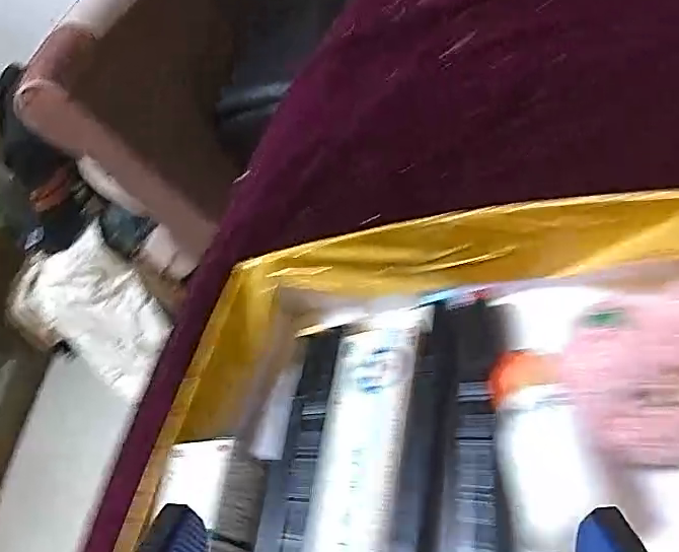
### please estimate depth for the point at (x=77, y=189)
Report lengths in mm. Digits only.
1555

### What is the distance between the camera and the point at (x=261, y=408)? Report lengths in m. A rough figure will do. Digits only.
0.28

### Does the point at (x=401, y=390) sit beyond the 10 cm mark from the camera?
Yes.

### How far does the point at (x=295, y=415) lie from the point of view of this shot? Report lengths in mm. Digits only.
247

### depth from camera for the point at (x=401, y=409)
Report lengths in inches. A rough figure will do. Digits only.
8

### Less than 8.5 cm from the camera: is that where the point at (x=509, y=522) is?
No.

